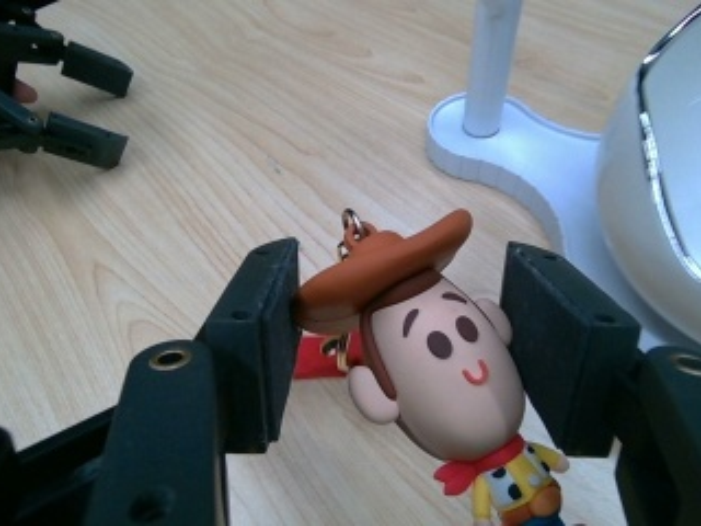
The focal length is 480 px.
> Range to the point at <167, 248>? Answer in centimetres.
About 24.9 cm from the camera.
> Depth-wise, which is further back, the point at <336, 483> or the point at <653, 86>?
The more distant is the point at <336, 483>.
> What distance is there between the point at <167, 248> and the point at <189, 183>? Answer in centimetres.
About 4.7 cm apart.
> Farther one, the point at <364, 452> or the point at <97, 380>?
The point at <97, 380>, I'd say.
> camera to the point at <38, 88> longer than camera to the point at <189, 183>? (Y/N)
Y.
> Between the point at <38, 88> and the point at <653, 86>, what's the distance? Answer in centimetres.
Just about 39.0 cm.
> Q: distance between the point at <336, 483> and the point at <364, 452>? Answer in centimetres.
Around 1.5 cm, point to point.
